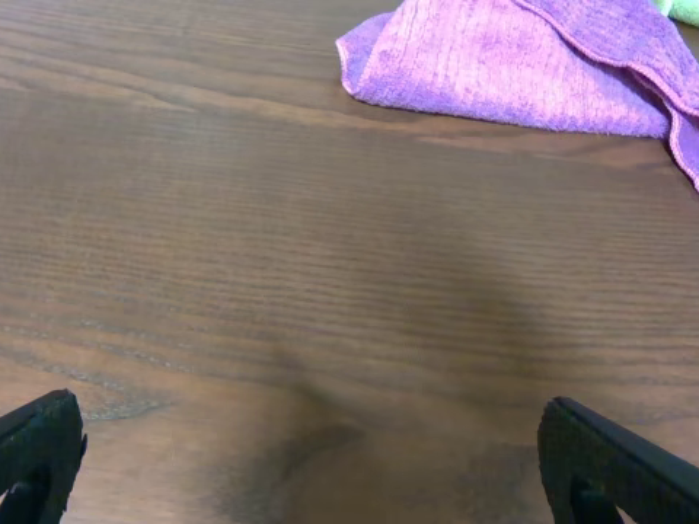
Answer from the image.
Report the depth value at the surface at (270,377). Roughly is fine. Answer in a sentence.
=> The camera sees the surface at (270,377) at a depth of 0.20 m.
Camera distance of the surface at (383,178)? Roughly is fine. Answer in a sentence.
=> The surface at (383,178) has a depth from the camera of 0.28 m.
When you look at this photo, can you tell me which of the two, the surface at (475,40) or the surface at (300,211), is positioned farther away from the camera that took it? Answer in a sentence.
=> Looking at the surface at (475,40) and the surface at (300,211), the one further back is the surface at (475,40).
